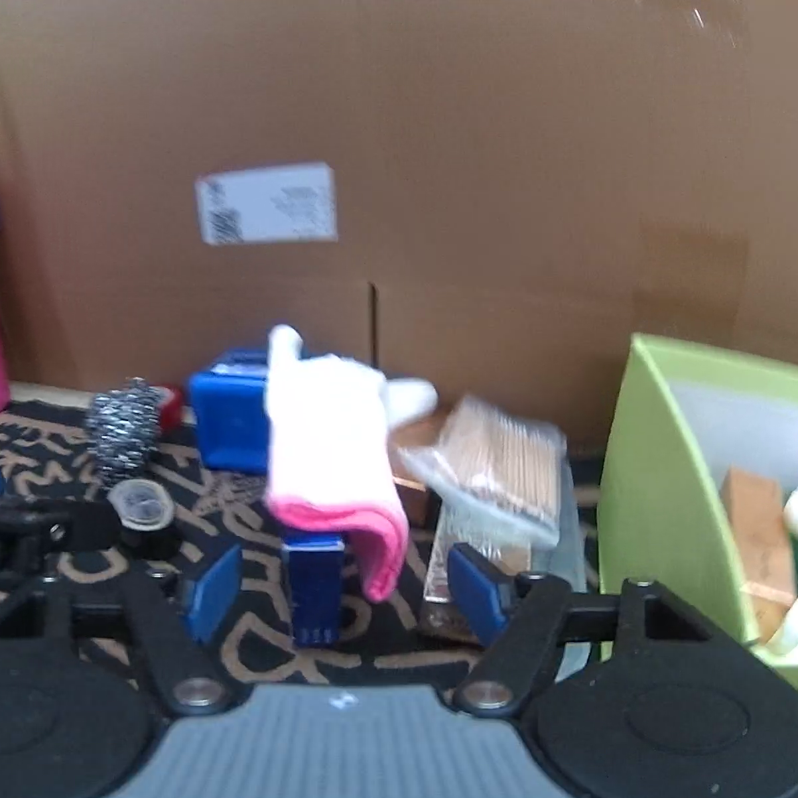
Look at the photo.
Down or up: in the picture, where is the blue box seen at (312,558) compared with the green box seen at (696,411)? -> down
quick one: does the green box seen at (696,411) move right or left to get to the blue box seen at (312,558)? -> left
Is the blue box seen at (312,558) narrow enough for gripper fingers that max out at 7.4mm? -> no
